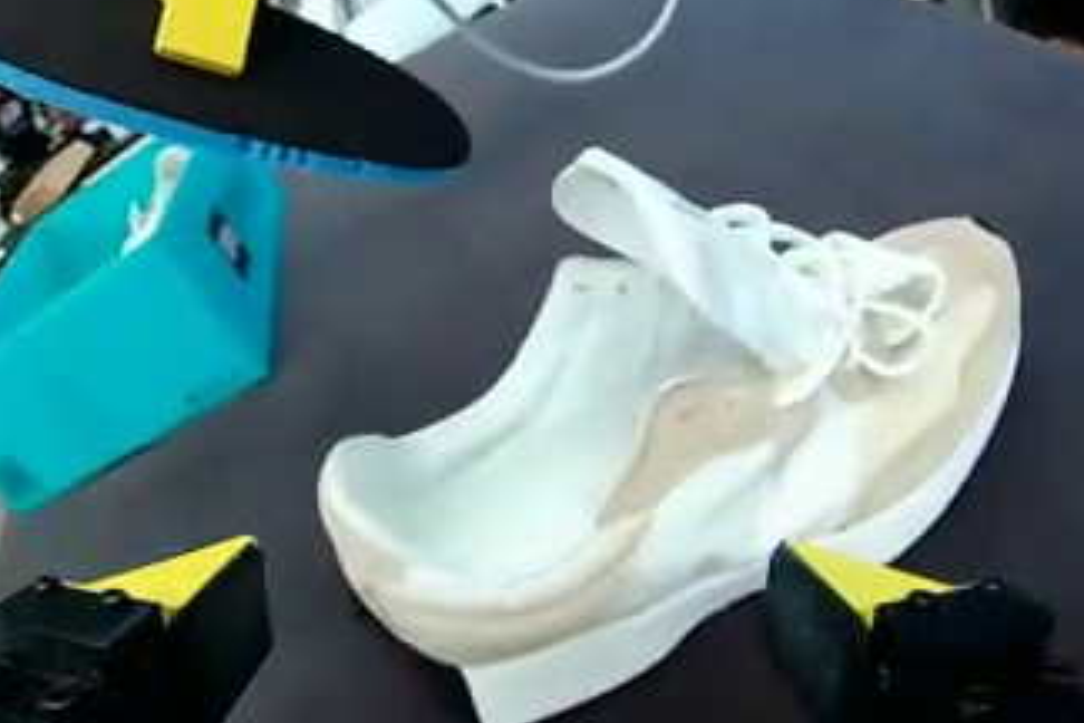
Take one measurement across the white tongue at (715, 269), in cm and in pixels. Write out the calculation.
True span ≈ 9.0 cm
Edges: (569, 166), (815, 339)
Apparent span = sqrt((815 - 569)^2 + (339 - 166)^2) = 301 px
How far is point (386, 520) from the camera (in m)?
0.20
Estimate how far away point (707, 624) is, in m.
0.24
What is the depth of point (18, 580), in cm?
42.5
